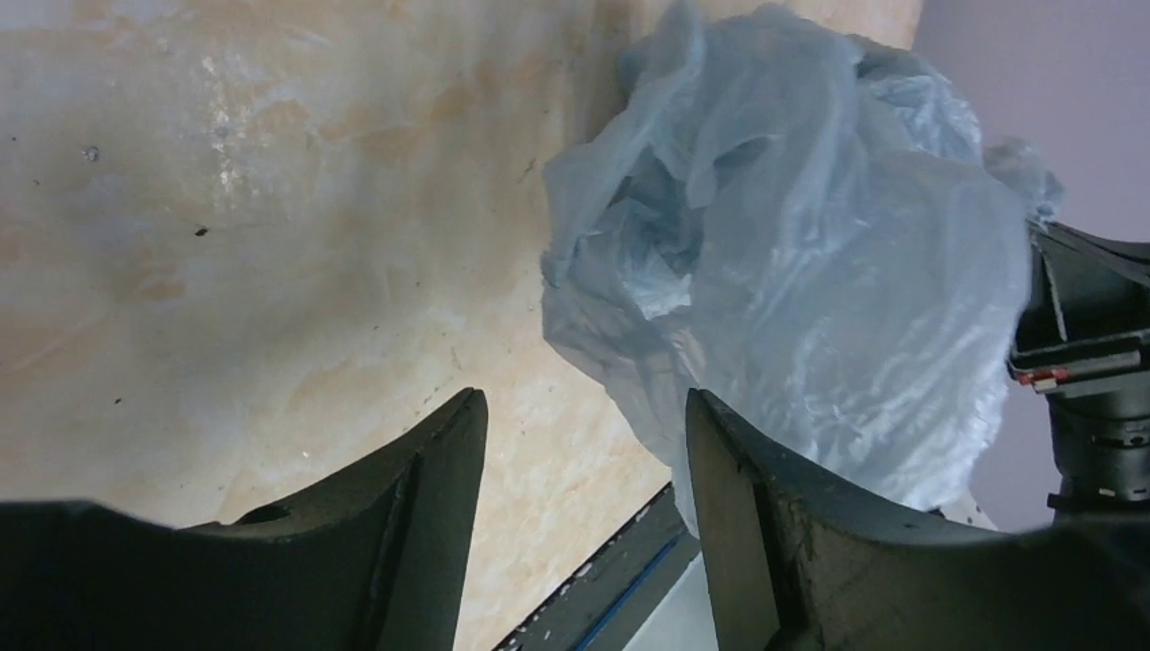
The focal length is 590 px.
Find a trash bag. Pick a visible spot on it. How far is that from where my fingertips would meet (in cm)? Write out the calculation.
Where the fingertips would meet: pixel (584, 402), depth: about 14.9 cm
Trash bag: pixel (788, 254), depth: about 14.1 cm
Ahead = object depth - fingertip depth = 14.1 - 14.9 = -0.8 cm
Right of the fingertips: about 4.9 cm
Down from the fingertips: about -3.7 cm
Distance = sqrt(ahead^2 + right^2 + down^2) = sqrt((-0.8)^2 + 4.9^2 + (-3.7)^2) = 6.2 cm
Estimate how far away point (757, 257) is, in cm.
14.4
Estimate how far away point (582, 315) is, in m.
0.175
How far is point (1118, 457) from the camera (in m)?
0.324
